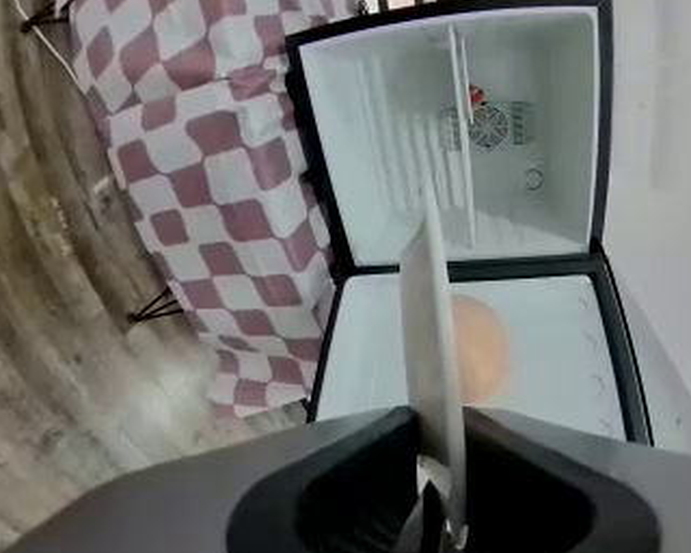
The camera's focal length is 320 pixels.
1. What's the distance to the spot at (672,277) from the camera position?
about 71.4 inches
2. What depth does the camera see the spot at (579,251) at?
about 17.0 inches
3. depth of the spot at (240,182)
about 18.0 inches
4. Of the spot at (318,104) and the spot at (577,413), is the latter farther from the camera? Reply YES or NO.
NO
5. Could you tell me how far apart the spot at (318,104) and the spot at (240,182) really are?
about 6.3 inches
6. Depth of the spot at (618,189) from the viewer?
about 92.7 inches
